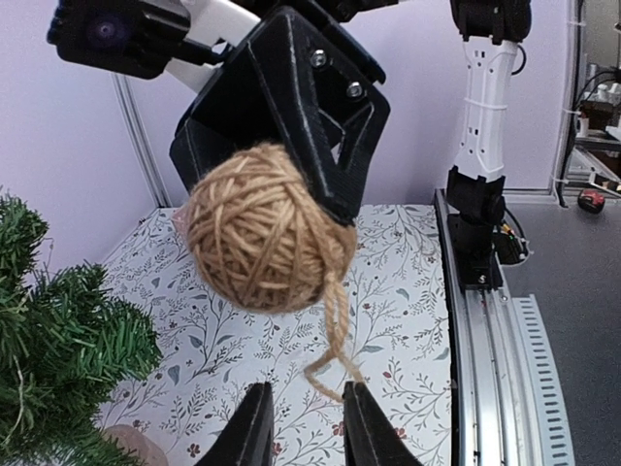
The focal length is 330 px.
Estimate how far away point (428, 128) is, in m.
0.631
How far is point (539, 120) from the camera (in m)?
0.556
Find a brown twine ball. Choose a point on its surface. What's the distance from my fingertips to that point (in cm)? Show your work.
Where the fingertips would meet: at (308, 395), depth ≈ 9.4 cm
Brown twine ball: at (266, 247), depth ≈ 8.2 cm
Ahead = object depth − fingertip depth = 8.2 − 9.4 = -1.2 cm
Right of the fingertips ≈ -1.1 cm
Down from the fingertips ≈ -4.7 cm
Distance = √(ahead² + right² + down²) = √((-1.2)² + (-1.1)² + (-4.7)²) = 5.0 cm
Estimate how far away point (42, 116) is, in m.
0.502
